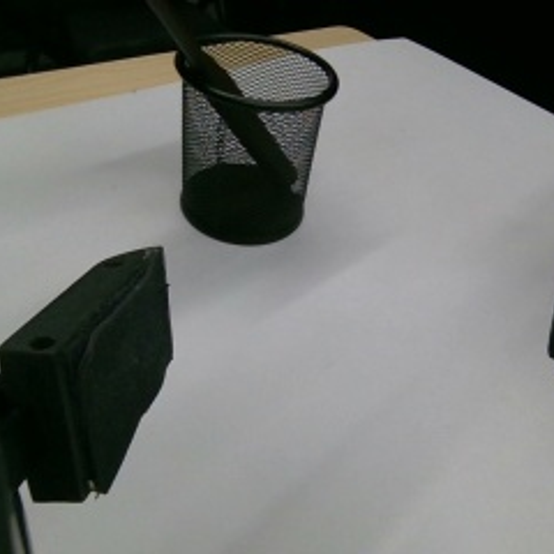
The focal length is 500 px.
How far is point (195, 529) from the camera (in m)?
0.198
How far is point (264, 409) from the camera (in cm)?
24.1
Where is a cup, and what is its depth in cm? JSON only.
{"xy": [250, 121], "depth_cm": 25.8}
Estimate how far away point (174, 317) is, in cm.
26.9
